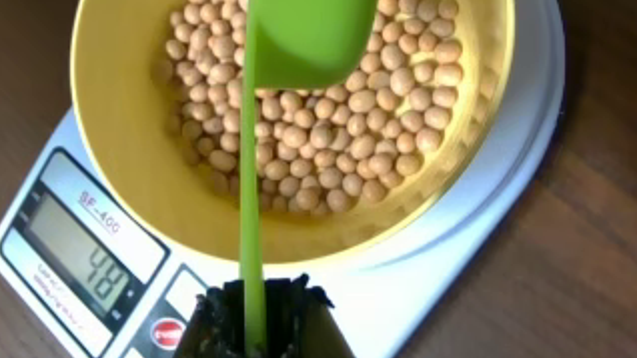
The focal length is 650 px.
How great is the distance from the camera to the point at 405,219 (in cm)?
15.0

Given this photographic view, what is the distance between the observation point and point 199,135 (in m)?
0.203

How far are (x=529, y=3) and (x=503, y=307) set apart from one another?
9.7cm

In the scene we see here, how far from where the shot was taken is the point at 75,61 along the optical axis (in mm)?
178

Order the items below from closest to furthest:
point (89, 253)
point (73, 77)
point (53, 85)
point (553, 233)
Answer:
point (73, 77)
point (553, 233)
point (89, 253)
point (53, 85)

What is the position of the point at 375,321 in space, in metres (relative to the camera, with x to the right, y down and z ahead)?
(0.017, 0.044, 0.211)

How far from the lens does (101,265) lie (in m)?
0.244

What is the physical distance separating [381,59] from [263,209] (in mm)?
58

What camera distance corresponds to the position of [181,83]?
0.205 m

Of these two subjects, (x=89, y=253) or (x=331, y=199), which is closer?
(x=331, y=199)

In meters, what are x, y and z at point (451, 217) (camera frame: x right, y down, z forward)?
(0.038, 0.011, 0.196)

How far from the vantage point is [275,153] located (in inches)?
7.90

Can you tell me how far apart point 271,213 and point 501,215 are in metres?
0.070

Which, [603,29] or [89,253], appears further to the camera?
[89,253]

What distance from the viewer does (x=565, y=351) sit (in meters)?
0.217

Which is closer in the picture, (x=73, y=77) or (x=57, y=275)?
(x=73, y=77)

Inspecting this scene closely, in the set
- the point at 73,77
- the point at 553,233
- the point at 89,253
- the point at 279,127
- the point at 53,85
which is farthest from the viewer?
the point at 53,85

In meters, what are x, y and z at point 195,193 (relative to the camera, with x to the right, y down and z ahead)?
(-0.037, 0.004, 0.194)

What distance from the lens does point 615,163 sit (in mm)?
219

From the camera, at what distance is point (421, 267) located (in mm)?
208

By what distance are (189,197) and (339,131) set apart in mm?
49

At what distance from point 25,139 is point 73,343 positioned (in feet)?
0.317

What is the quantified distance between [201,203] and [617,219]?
13.0 cm
